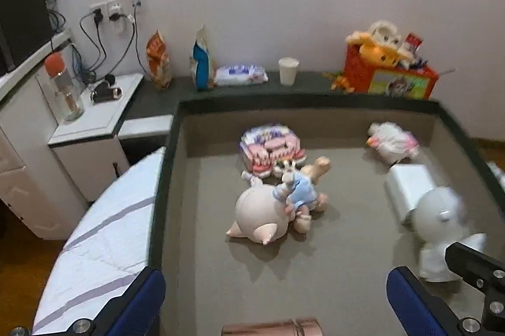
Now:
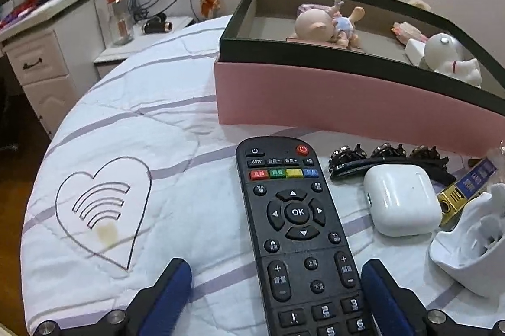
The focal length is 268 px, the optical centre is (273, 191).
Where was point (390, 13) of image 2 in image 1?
[364, 111]
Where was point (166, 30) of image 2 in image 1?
[115, 97]
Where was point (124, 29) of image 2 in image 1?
[72, 103]
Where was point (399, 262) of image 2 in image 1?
out of view
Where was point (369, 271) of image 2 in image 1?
on the gripper
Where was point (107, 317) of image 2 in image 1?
on the gripper
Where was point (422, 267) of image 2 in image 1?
out of view
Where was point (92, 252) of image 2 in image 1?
out of view
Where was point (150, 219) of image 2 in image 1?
out of view
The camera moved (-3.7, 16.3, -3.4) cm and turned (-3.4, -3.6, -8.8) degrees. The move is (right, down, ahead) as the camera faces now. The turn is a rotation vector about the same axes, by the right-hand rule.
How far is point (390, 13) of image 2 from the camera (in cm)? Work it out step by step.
Match in image 1: (364, 111)
Lens distortion: too large to triangulate
Estimated depth ~ 27.6 cm
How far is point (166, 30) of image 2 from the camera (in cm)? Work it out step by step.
Match in image 1: (115, 97)
Lens distortion: too large to triangulate
Estimated depth ~ 83.4 cm
